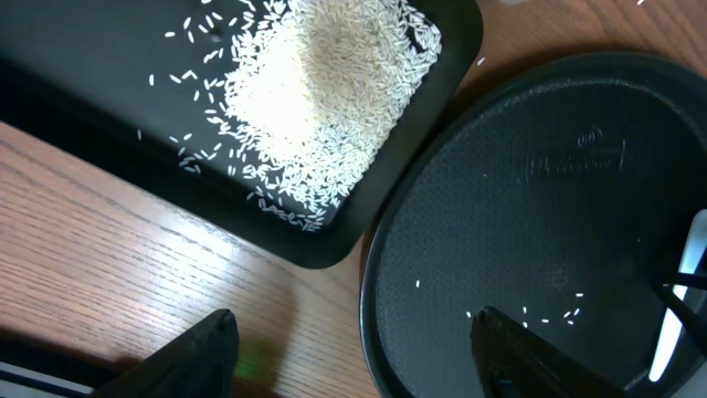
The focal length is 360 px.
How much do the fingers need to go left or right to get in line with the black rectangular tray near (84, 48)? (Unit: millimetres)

It's 158 millimetres to the left.

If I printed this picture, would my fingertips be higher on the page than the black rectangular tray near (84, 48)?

No.

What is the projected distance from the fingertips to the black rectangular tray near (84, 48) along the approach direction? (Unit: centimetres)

15.3 centimetres more.

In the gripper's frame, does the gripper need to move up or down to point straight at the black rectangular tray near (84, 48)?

Move the gripper up.

